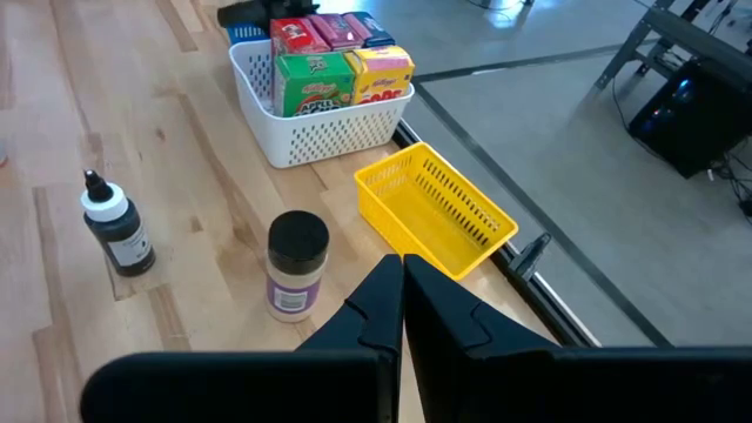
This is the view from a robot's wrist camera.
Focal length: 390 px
The span of the yellow bin near 440,222 along its longest direction is 6.4 inches.
To fit around the jar near 299,234, the fingers should spread 1.7 inches.
In camera coordinates, the black-capped bottle near 111,213 has a depth of 11.0 inches.
